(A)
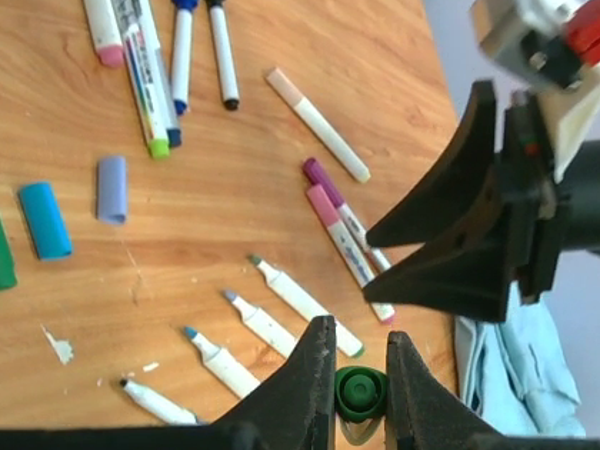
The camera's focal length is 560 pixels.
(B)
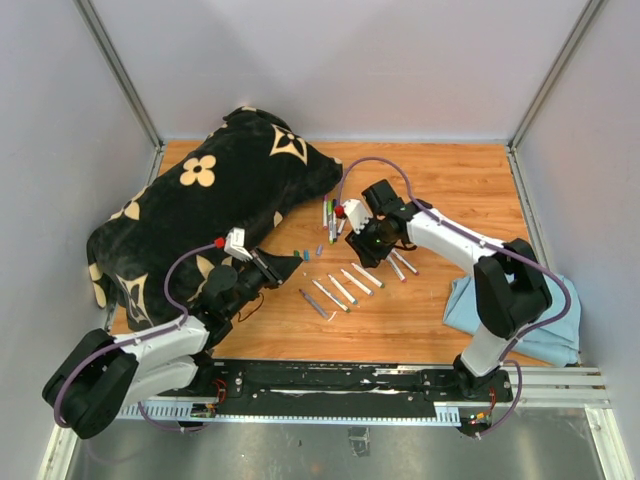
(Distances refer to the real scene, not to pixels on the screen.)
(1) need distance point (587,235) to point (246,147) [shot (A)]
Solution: 0.214 m
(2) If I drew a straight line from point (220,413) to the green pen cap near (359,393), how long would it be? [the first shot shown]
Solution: 0.179 m
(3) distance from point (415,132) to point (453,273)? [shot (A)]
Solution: 0.375 m
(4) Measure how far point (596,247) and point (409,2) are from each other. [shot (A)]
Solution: 0.592 m
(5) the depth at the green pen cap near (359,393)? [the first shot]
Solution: 0.119 m
